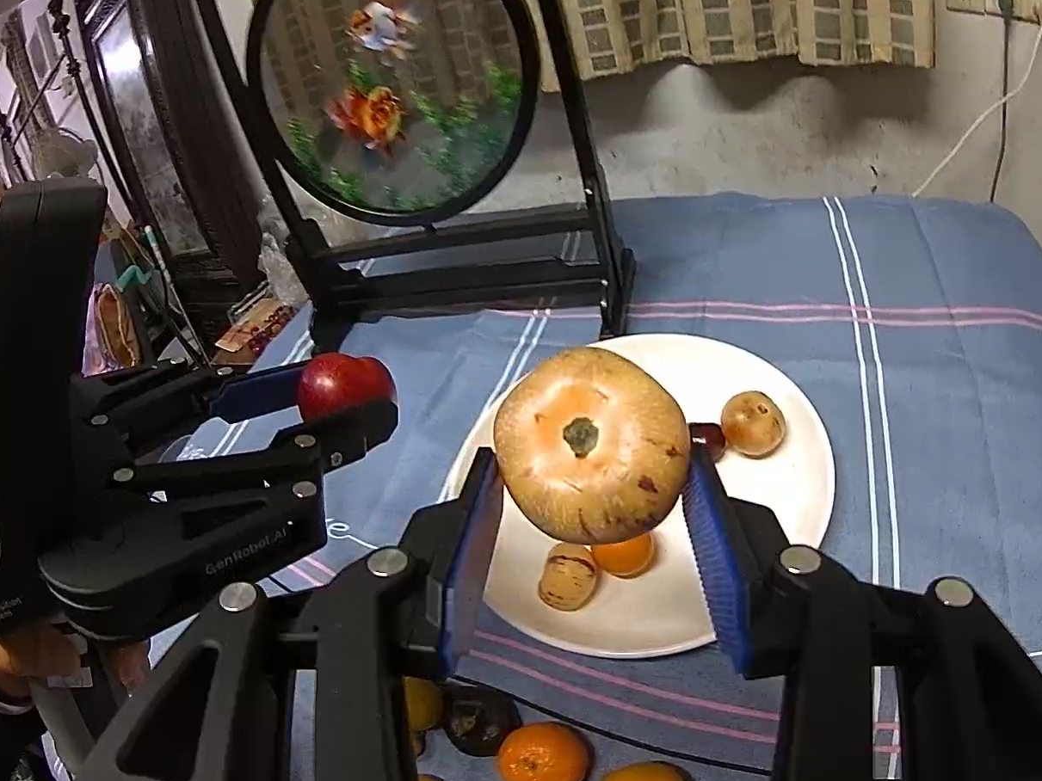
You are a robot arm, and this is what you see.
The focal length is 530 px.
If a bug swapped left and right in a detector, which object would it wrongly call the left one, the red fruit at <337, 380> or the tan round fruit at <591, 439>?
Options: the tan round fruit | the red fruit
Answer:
the tan round fruit
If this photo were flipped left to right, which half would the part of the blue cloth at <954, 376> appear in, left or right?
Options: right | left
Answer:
left
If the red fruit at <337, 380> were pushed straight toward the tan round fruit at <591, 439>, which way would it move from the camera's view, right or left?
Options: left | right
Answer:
right
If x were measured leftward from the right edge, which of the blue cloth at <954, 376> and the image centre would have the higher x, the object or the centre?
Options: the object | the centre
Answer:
the centre
